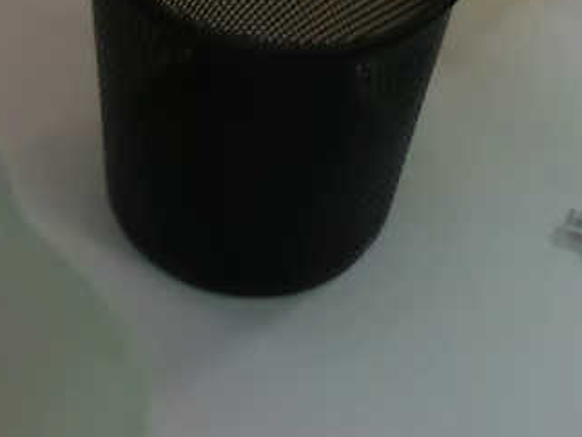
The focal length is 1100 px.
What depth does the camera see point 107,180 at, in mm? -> about 292mm
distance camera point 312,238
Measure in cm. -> about 27.2cm
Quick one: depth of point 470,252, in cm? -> about 30.6cm
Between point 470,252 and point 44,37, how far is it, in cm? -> about 14.1cm
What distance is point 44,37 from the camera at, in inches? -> about 13.1in
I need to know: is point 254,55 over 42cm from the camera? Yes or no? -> no
